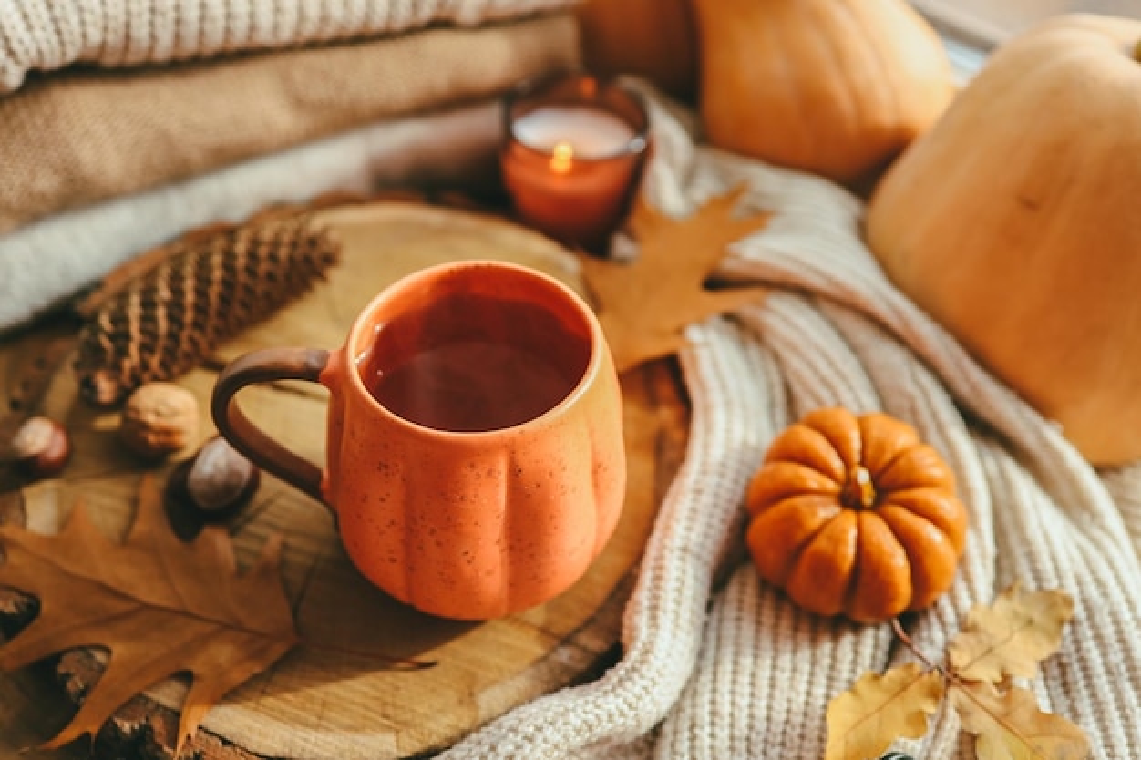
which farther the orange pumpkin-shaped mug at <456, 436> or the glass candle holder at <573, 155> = the glass candle holder
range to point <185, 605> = 501 mm
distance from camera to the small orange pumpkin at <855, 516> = 512 mm
